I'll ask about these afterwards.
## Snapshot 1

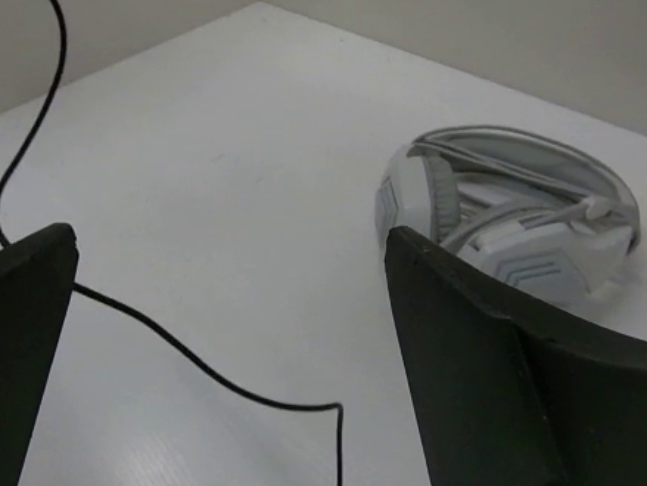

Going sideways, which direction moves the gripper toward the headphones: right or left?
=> Right
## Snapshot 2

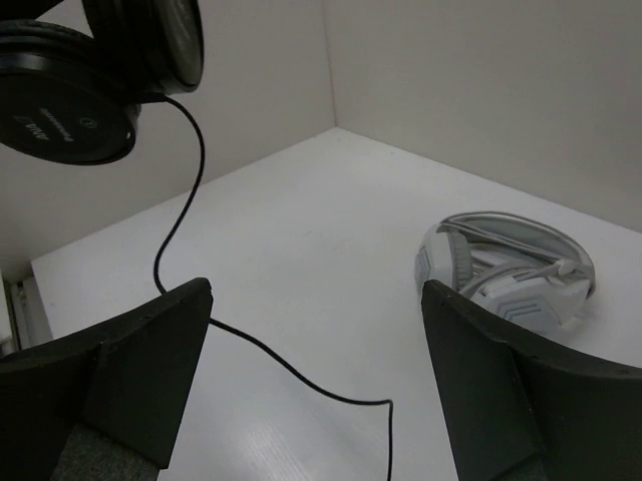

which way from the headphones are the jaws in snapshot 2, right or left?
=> Left
